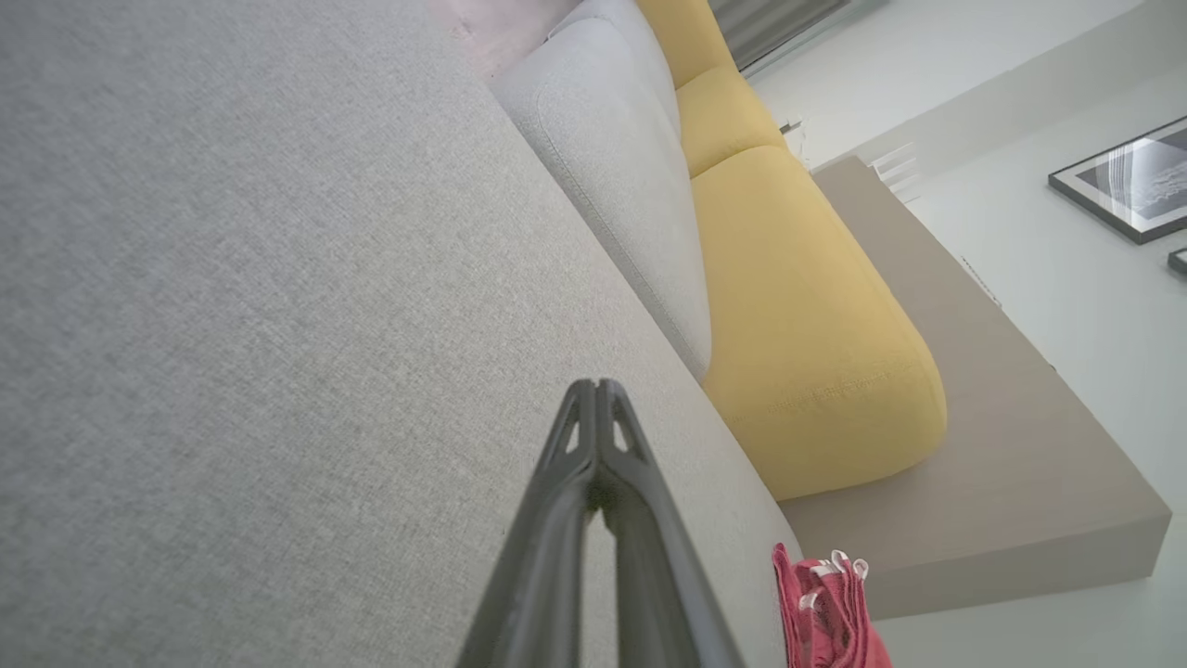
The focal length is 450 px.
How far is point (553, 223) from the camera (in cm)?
37.3
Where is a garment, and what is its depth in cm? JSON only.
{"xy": [831, 613], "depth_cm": 46.5}
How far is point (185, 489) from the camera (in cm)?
12.3
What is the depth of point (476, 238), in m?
0.27
